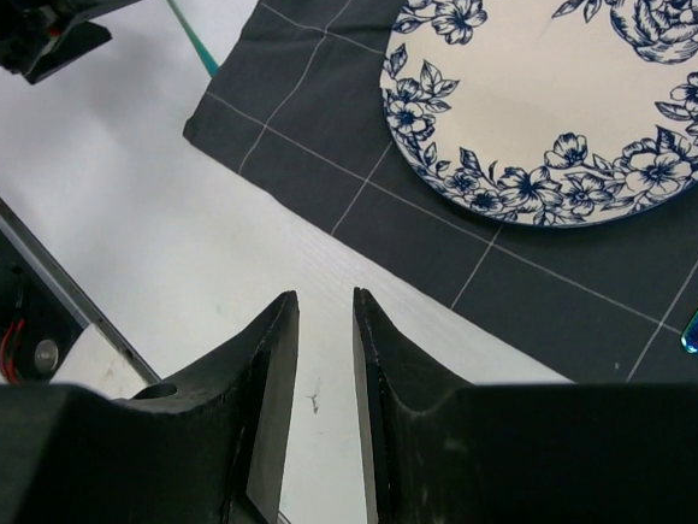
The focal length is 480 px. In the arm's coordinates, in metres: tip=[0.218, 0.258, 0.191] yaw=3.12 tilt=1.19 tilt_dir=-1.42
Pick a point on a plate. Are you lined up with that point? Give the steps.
Plate: pixel (556, 78)
Spot straight below the gripper: (441, 337)
Offset right in the image ≈ 0.087 m
Offset up in the image ≈ 0.152 m
Image right, in the arm's axes = (cos(yaw), sin(yaw)) = (cos(3.12), sin(3.12)) = (-1.000, 0.022)
Image up, in the arm's axes = (-sin(yaw), cos(yaw)) = (-0.022, -1.000)
Move = offset right · image right + offset up · image up = 0.087 · (-1.000, 0.022) + 0.152 · (-0.022, -1.000) = (-0.090, -0.150) m
Target = tip + move = (0.218, 0.258) + (-0.090, -0.150) = (0.128, 0.108) m
Length of the move = √((-0.090)² + (-0.150)²) = 0.175 m
Lined up (within 0.02 m)? 0.175 ≥ 0.02, so no
